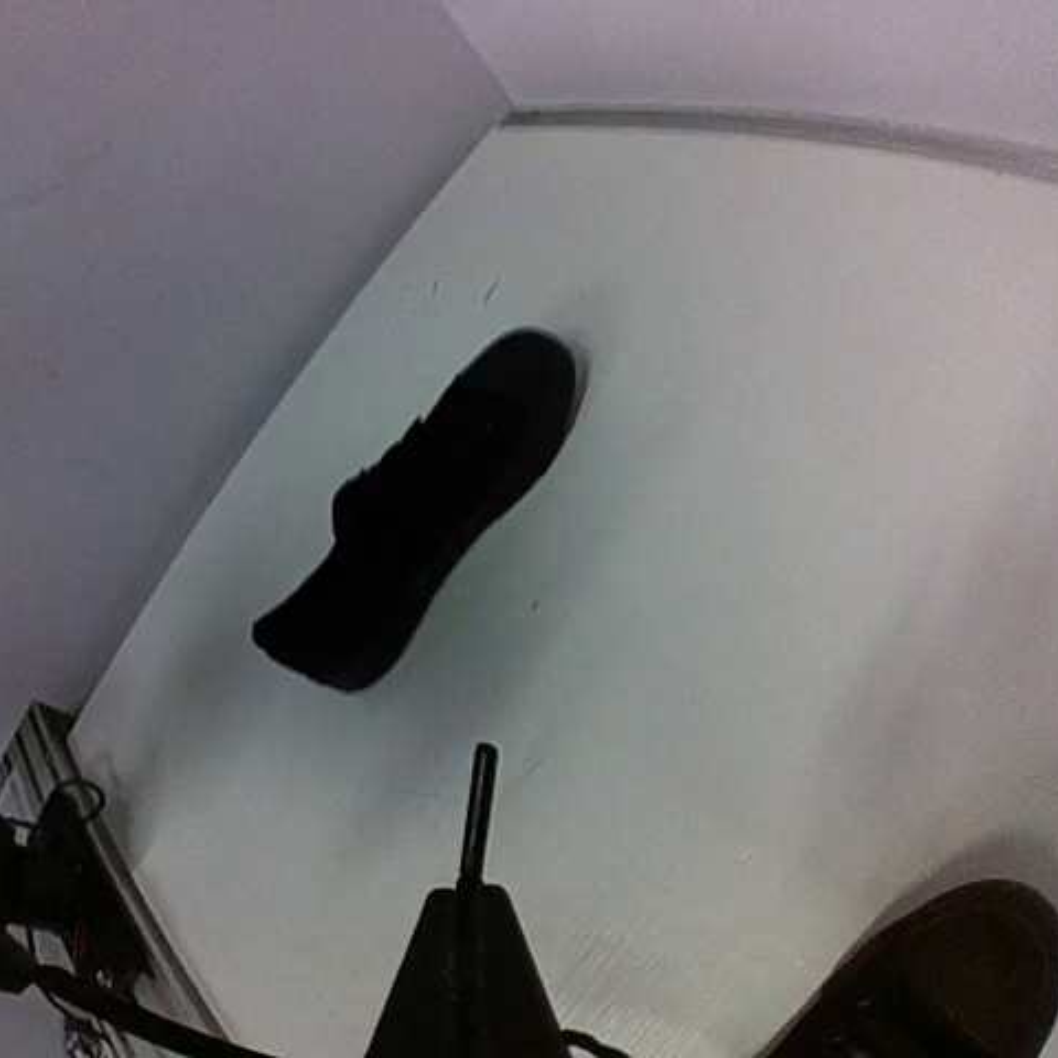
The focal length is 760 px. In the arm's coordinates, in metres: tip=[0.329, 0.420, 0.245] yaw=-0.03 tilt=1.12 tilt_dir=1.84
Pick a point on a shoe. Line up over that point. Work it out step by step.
Shoe: pixel (411, 516)
Where the gripper would land: (782, 924)
Error right in the image: about -0.153 m
Error up in the image: about 0.225 m
Image right, in the arm's axes = (cos(yaw), sin(yaw)) = (cos(-0.03), sin(-0.03)) = (1.000, -0.030)
Image up, in the arm's axes = (-sin(yaw), cos(yaw)) = (0.030, 1.000)
Move = error right * image right + error up * image up = -0.153 * (1.000, -0.030) + 0.225 * (0.030, 1.000) = (-0.146, 0.230) m
Goal = tip + move = (0.329, 0.420) + (-0.146, 0.230) = (0.183, 0.650) m
Length of the move = sqrt((-0.146)^2 + 0.230^2) = 0.272 m
Lined up before moving (within 0.02 m)? 0.272 >= 0.02, so no
